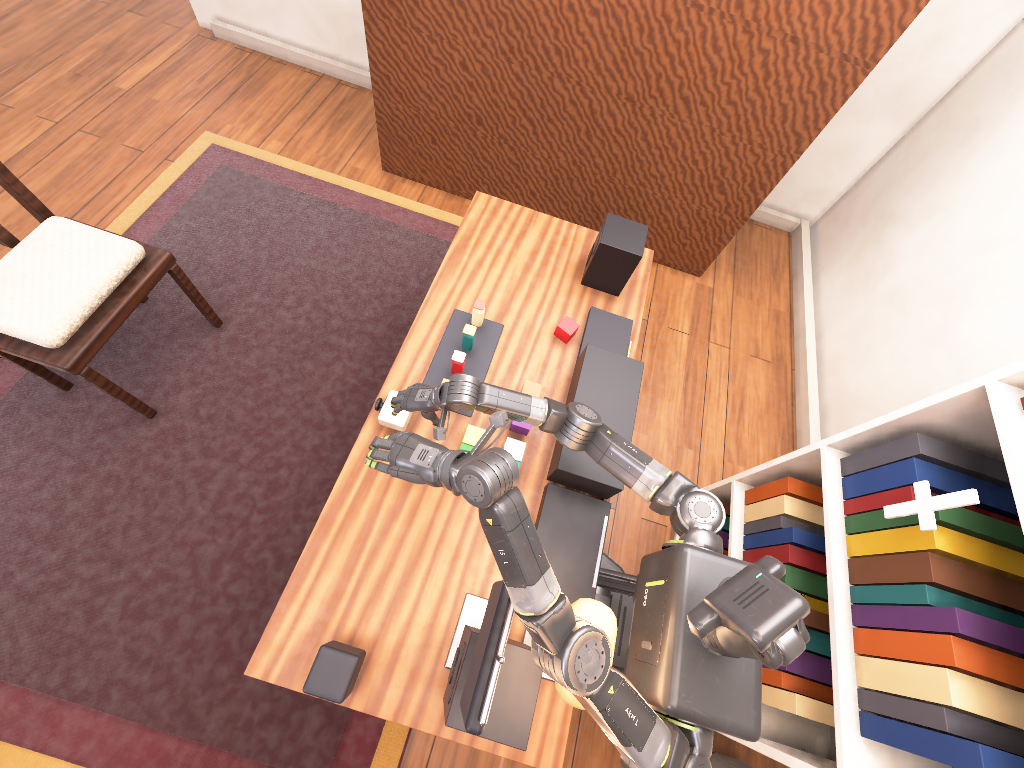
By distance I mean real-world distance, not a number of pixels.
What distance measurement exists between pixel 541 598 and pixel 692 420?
1970 mm

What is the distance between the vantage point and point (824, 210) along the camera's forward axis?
118.68 inches

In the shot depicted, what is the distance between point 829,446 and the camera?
131.6 cm

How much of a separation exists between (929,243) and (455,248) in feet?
7.47

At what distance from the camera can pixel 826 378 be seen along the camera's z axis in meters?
2.49

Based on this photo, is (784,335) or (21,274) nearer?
(21,274)

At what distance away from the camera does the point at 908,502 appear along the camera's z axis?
3.274 ft

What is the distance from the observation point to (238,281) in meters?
2.26

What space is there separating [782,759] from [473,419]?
1.19 metres

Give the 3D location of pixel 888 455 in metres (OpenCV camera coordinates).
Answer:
(0.988, 0.188, 1.149)

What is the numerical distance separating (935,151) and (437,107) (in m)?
2.59

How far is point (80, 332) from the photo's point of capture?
1.52 meters

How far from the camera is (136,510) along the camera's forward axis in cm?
174.3

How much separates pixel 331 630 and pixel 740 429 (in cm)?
216.4

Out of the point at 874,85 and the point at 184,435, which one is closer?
the point at 184,435

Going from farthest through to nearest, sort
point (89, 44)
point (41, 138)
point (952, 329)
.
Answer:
point (89, 44) → point (41, 138) → point (952, 329)

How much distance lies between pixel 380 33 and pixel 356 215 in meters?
0.88

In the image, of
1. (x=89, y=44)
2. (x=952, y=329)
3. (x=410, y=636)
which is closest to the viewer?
(x=410, y=636)

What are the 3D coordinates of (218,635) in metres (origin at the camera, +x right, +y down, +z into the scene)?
(-1.081, 0.926, 1.611)

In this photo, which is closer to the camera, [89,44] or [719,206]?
[719,206]

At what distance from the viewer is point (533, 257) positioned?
5.445ft

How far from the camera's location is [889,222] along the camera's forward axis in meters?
2.40

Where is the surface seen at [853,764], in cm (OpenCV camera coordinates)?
(75.6, 84.2, 96.8)
